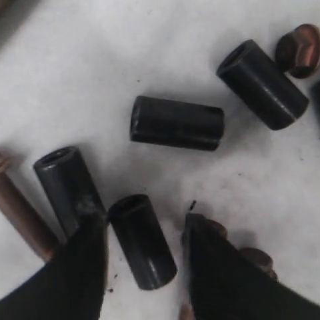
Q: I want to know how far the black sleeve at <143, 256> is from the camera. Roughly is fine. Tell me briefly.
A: 12 cm or so.
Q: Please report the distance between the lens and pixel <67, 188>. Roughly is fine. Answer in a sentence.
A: Its depth is about 12 cm.
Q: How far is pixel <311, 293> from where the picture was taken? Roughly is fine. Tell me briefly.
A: Roughly 17 cm.
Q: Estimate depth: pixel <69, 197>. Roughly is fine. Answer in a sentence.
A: That's 12 cm.
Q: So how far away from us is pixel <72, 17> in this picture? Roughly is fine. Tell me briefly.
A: Close to 12 cm.
